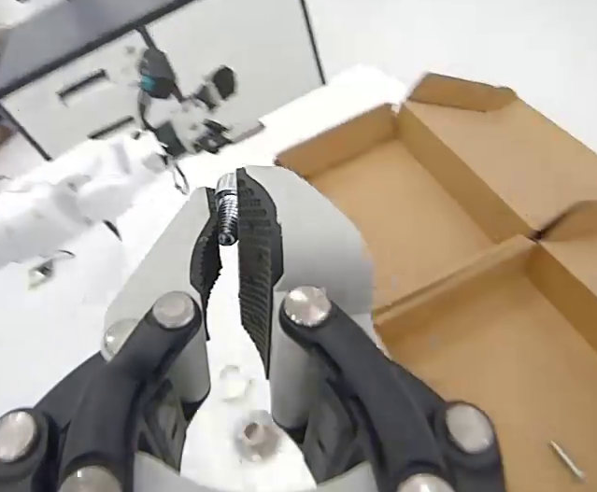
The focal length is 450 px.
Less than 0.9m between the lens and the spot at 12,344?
No
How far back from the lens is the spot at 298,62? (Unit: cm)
111.6cm
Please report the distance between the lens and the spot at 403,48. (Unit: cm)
210.7cm
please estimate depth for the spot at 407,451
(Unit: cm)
6.8cm
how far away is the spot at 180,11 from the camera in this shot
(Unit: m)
0.873m
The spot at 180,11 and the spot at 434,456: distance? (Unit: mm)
994mm
